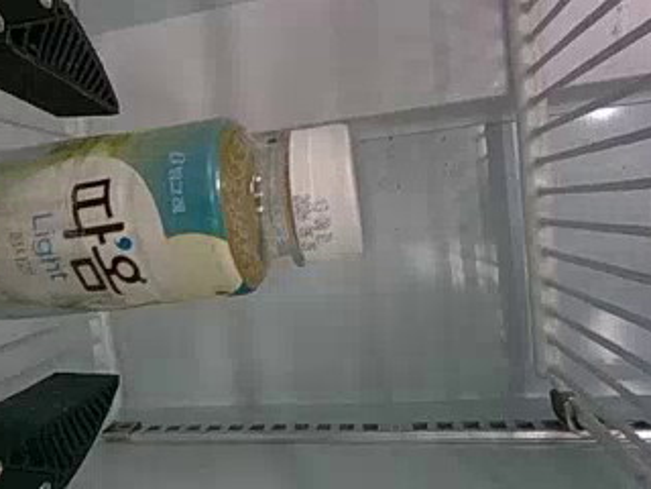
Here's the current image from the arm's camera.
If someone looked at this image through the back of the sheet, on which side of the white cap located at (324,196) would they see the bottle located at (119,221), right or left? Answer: Right.
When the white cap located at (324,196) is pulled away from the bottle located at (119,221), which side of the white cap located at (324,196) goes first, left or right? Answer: Right.
